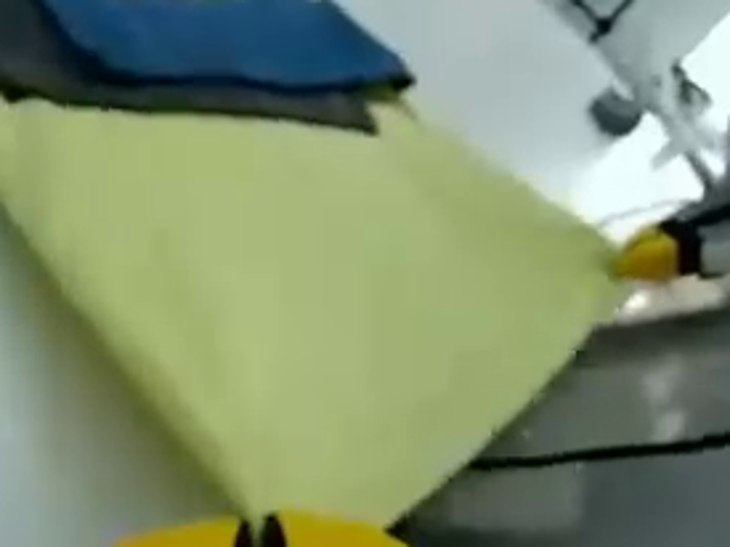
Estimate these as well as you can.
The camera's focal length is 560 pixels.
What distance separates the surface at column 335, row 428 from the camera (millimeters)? Around 223 mm.
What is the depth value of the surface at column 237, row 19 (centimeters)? Around 38.7 cm.
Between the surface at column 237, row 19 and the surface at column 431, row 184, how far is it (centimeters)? Around 18.9 cm.
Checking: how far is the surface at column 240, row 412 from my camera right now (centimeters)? Around 20.1 cm.
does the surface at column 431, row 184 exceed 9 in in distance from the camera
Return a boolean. True
